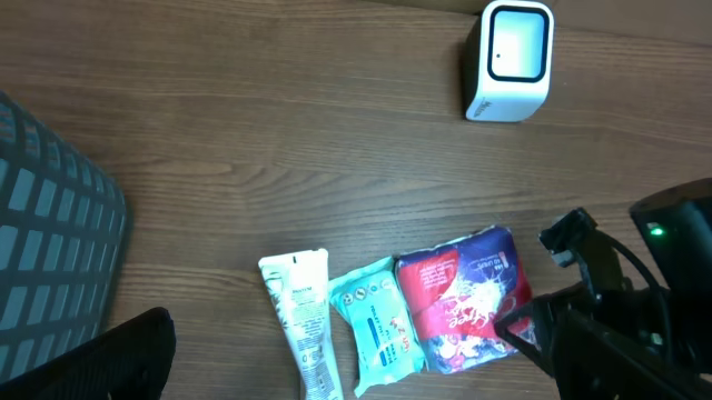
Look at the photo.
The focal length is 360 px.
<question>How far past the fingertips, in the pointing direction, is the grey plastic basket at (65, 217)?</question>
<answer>16.3 centimeters</answer>
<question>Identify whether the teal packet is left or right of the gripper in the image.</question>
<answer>right</answer>
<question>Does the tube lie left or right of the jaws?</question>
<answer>left</answer>
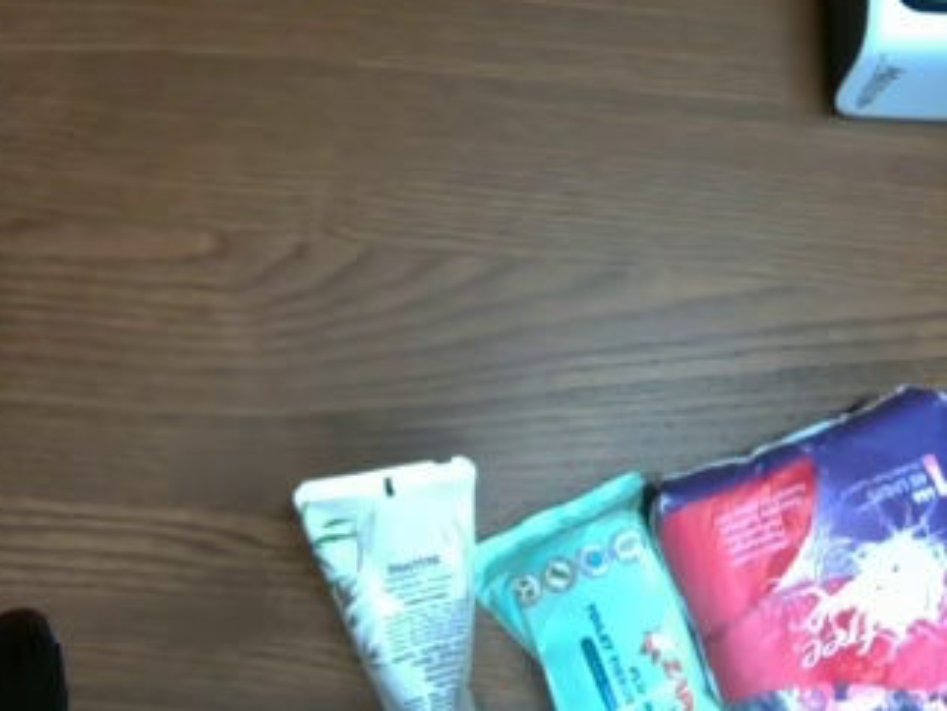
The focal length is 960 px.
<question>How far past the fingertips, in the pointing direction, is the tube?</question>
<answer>23.2 centimeters</answer>
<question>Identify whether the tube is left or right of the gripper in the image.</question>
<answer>left</answer>
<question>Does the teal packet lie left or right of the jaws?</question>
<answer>right</answer>
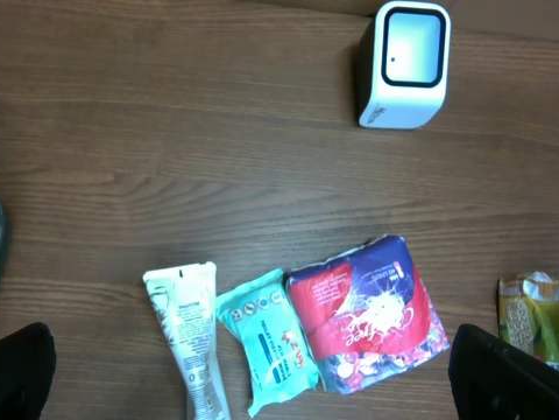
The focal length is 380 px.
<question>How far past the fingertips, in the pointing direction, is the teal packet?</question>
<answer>22.9 centimeters</answer>
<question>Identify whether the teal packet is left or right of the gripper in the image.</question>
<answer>right</answer>
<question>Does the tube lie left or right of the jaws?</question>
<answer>left</answer>
